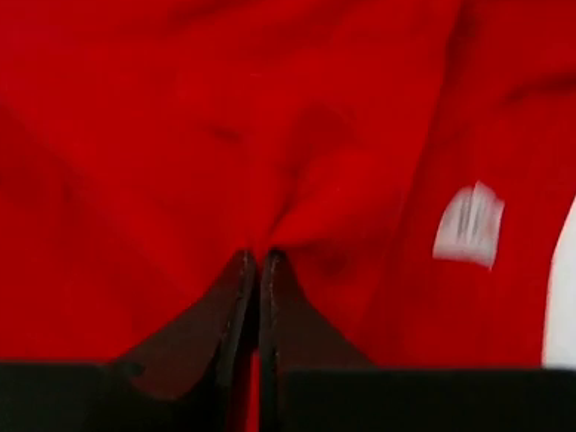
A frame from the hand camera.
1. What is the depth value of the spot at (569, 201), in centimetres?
23.9
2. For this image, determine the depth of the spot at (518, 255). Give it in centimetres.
24.2
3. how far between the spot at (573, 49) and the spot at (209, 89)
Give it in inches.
6.3
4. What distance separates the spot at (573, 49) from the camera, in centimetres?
24.0
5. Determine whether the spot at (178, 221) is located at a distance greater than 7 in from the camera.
yes
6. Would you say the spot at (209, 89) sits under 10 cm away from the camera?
no
